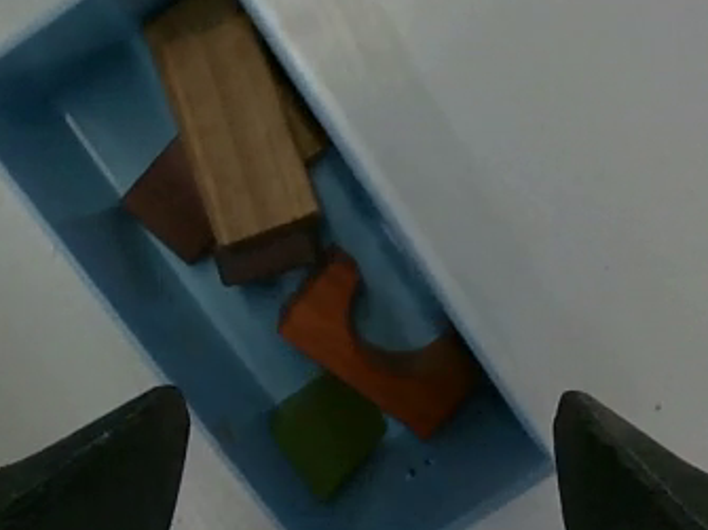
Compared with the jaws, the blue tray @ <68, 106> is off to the left.
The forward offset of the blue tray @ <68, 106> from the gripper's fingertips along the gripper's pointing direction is 5.2 inches.
